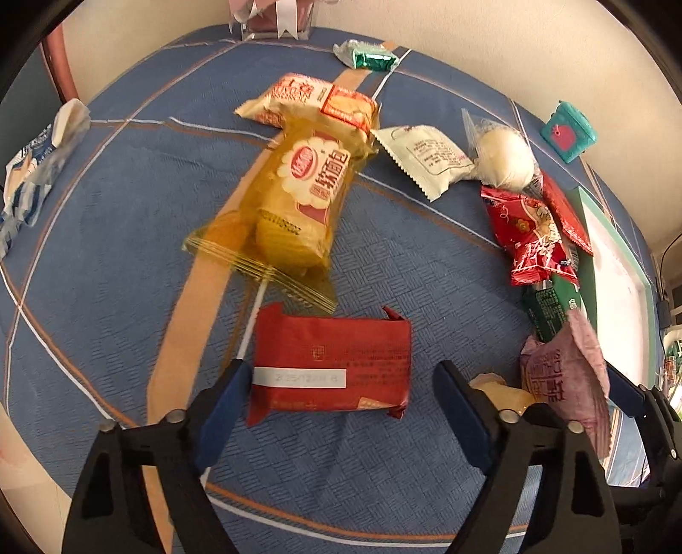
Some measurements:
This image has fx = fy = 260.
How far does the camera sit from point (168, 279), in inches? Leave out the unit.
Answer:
5.0
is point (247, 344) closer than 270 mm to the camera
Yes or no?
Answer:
yes
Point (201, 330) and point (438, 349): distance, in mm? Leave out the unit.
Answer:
131
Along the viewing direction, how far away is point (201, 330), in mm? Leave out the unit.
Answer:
123
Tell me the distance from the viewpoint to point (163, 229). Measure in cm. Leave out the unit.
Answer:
13.5
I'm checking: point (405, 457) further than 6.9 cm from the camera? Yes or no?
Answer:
yes
